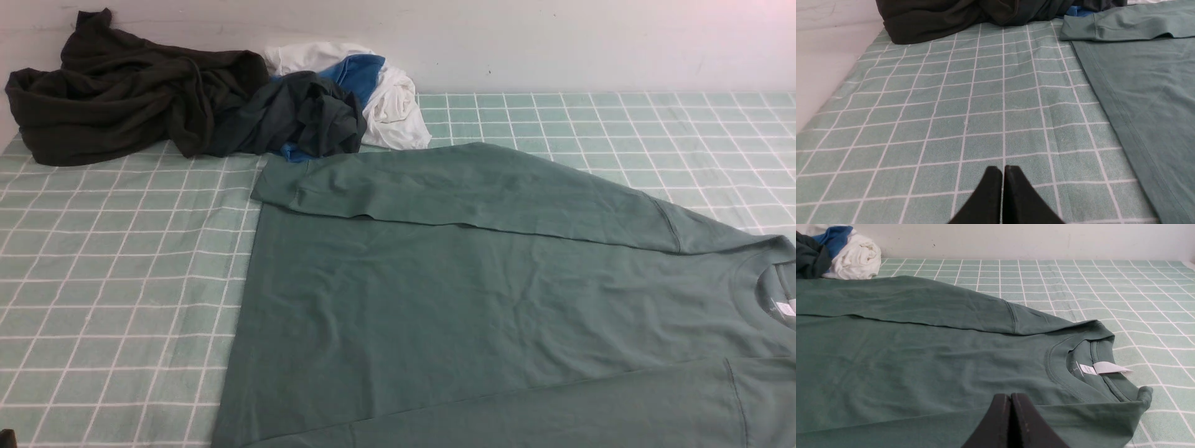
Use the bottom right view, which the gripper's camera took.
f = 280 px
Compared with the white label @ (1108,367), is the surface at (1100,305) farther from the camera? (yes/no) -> yes
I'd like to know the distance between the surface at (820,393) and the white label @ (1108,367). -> about 34.9 cm
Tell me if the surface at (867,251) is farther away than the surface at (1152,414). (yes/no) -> yes
